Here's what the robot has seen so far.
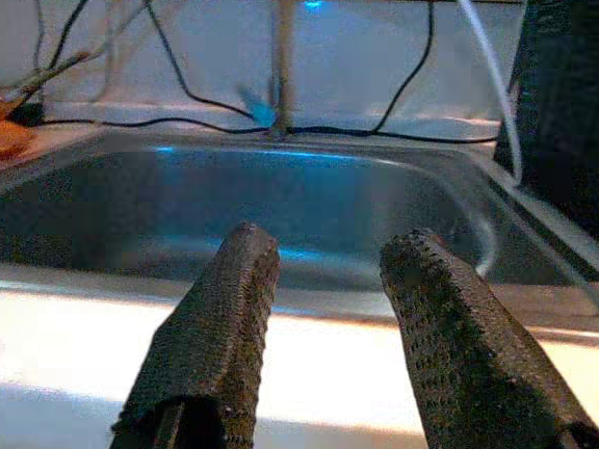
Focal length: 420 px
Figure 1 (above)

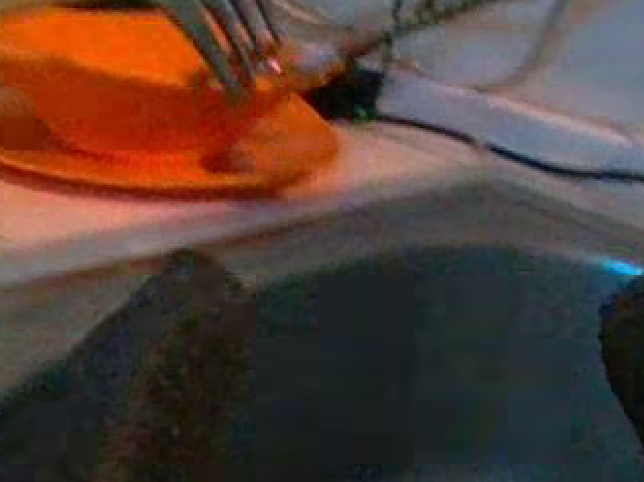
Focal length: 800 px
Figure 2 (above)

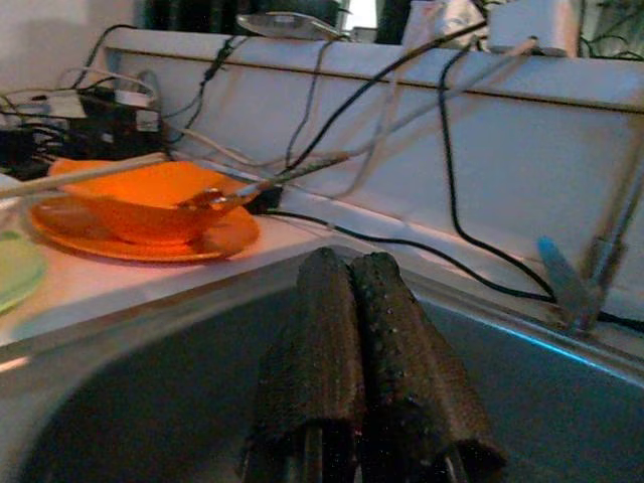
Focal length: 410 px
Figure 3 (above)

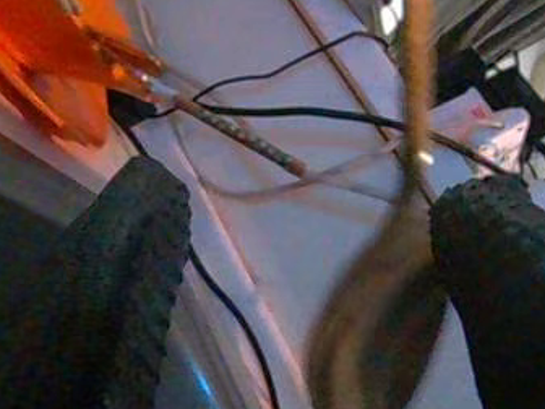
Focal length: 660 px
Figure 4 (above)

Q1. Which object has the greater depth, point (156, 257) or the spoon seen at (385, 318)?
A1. The spoon seen at (385, 318).

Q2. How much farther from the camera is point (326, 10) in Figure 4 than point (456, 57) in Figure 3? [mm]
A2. 186 millimeters.

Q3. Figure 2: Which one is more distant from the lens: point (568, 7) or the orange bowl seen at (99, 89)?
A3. Point (568, 7).

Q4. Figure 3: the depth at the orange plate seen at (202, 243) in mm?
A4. ~408 millimeters.

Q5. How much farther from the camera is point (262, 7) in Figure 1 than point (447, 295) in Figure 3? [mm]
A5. 178 millimeters.

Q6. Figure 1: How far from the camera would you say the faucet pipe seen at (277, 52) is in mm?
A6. ~572 millimeters.

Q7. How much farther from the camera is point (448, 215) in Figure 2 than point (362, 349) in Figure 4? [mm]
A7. 297 millimeters.

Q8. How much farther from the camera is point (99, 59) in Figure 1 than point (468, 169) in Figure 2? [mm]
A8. 151 millimeters.

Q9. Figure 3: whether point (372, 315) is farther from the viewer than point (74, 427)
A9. No.

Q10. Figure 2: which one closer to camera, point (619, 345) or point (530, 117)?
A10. Point (619, 345).

